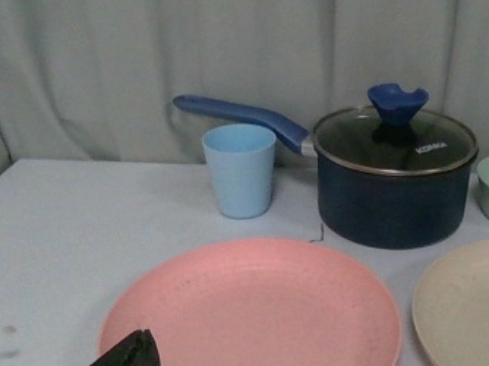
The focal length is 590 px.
[request] How wide does the hand have to open to take the pale blue cup at x=237, y=150, in millimetres?
[reply] 64 mm
[request] Estimate how far from the lens the pink plate at x=277, y=333 is. Report lengths in millimetres.
[reply] 469 mm
[request] Along whichever side is longest, how long is the pale blue cup at x=237, y=150, in millimetres?
[reply] 102 mm
